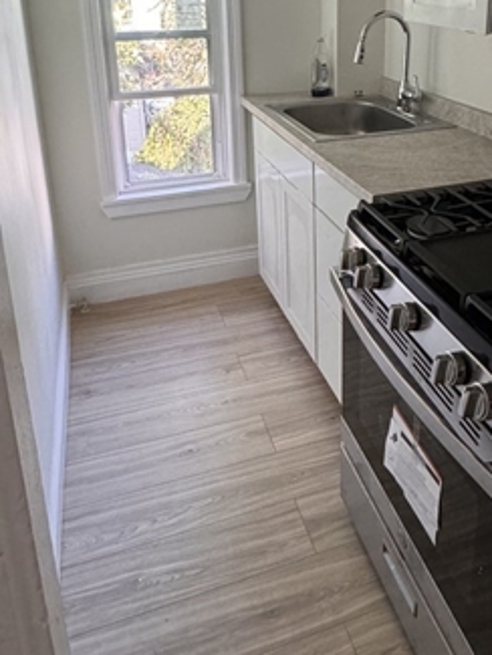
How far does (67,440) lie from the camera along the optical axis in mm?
2394

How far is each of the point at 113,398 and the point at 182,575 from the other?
817 millimetres

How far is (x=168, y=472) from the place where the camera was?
7.32 feet

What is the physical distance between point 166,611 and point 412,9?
6.17 ft

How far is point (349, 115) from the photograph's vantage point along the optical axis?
103 inches

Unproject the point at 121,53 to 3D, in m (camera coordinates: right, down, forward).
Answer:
(-0.59, -1.30, 2.71)

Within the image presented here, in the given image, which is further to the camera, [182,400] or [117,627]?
[182,400]

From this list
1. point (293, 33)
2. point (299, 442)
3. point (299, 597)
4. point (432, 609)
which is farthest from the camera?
point (293, 33)

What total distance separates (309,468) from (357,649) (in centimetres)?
56

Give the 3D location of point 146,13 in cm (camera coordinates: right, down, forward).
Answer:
(-48, -147, 263)

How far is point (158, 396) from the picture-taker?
255 centimetres

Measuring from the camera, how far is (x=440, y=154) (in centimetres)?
187

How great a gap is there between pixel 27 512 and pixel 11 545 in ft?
0.07

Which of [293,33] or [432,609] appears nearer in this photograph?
[432,609]

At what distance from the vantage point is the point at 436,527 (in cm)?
134

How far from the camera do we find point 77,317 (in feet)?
10.1

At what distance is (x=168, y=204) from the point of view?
303cm

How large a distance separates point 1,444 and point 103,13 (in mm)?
2588

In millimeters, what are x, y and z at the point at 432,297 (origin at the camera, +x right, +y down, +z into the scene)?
(357, -65, 1149)

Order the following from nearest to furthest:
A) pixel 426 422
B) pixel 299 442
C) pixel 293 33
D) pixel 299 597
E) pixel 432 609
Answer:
pixel 426 422 → pixel 432 609 → pixel 299 597 → pixel 299 442 → pixel 293 33

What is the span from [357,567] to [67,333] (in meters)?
1.62

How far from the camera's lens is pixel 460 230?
4.44 feet

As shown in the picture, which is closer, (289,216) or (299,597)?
(299,597)
